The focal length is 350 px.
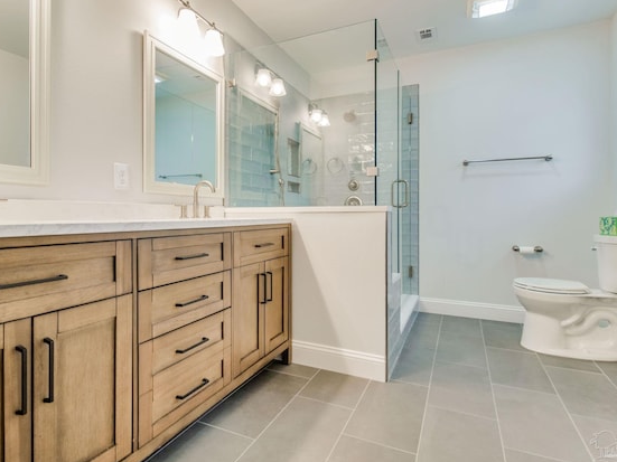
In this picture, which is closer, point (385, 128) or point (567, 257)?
point (385, 128)

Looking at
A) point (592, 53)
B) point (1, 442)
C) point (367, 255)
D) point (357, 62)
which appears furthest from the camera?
point (592, 53)

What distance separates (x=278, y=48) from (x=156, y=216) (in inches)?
63.9

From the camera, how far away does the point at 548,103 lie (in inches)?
114

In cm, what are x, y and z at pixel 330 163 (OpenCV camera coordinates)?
(16, -49, 254)

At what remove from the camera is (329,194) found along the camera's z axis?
7.98 feet

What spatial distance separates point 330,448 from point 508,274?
2410 millimetres

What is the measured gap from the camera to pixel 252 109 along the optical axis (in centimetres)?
253

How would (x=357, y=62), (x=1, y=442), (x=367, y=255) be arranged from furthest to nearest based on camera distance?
(x=357, y=62) → (x=367, y=255) → (x=1, y=442)

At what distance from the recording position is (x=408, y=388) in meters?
1.80

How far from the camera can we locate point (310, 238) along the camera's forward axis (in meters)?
2.05

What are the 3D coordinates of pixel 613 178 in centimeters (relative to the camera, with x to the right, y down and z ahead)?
(229, -40, 270)

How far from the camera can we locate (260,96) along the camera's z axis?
2.58 metres

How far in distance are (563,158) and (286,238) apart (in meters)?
2.42

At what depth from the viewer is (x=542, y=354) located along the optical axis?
7.56 feet

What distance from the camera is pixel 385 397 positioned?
5.58 feet

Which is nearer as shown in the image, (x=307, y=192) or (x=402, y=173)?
(x=307, y=192)

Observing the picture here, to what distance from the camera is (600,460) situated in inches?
50.6

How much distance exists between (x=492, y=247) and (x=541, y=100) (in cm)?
127

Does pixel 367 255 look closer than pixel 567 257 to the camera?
Yes

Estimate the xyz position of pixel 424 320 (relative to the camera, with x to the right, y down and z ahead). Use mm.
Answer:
(995, 769, 3018)

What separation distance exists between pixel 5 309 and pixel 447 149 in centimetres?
324

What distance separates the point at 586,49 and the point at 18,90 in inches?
146
